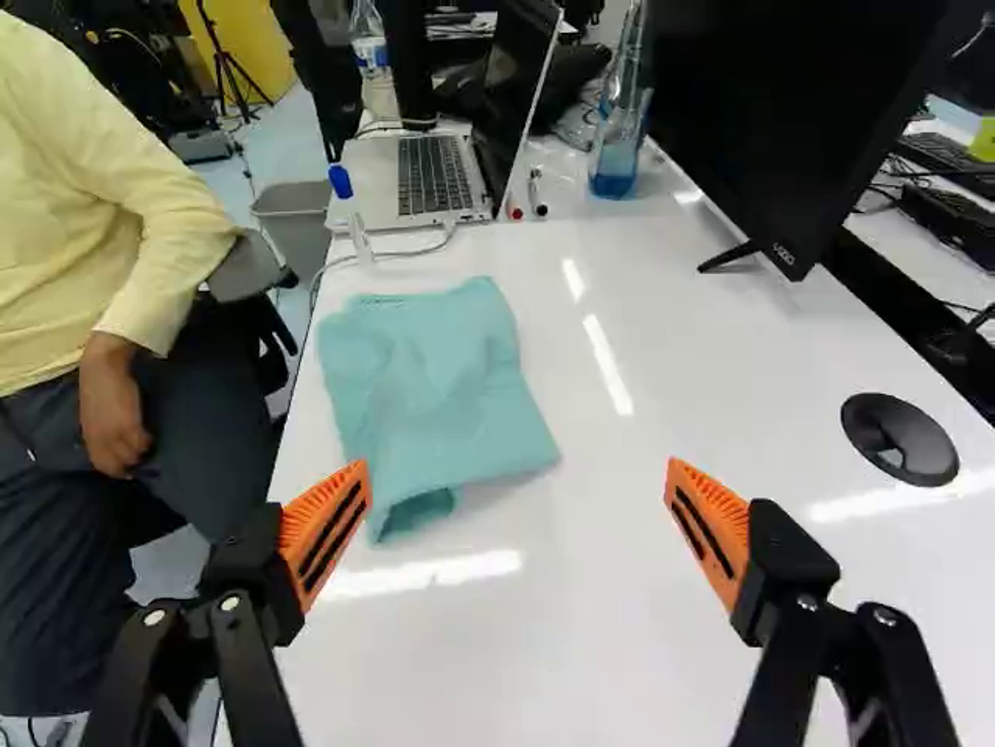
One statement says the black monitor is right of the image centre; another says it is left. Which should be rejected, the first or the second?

the second

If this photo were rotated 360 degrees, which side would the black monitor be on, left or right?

right

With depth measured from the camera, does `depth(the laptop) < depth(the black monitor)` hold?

no

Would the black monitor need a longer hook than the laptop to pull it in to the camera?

no

